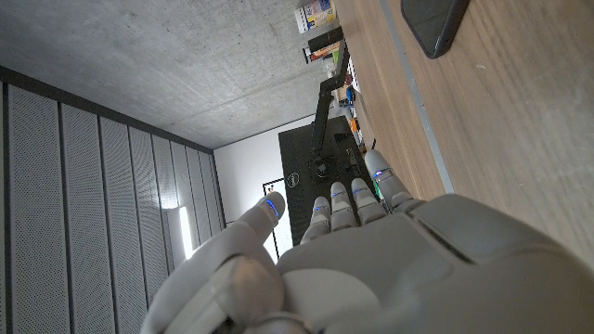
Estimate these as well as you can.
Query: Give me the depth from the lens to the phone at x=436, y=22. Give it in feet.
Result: 0.5 ft
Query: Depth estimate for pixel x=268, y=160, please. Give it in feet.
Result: 8.0 ft
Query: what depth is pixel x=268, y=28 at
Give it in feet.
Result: 4.0 ft
